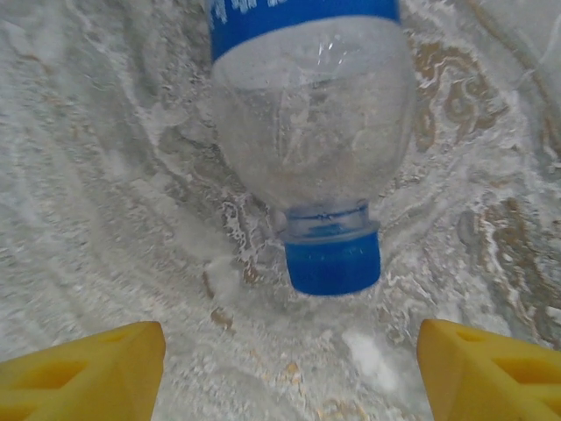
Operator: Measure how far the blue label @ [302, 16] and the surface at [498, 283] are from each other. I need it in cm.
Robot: About 14.1cm
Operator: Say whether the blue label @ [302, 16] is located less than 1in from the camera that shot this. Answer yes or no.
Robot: No
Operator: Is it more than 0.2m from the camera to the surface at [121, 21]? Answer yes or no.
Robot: No
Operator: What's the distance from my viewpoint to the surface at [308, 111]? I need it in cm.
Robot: About 8.7cm
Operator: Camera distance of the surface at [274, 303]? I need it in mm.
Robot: About 133mm
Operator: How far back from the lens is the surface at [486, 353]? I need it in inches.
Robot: About 2.7in
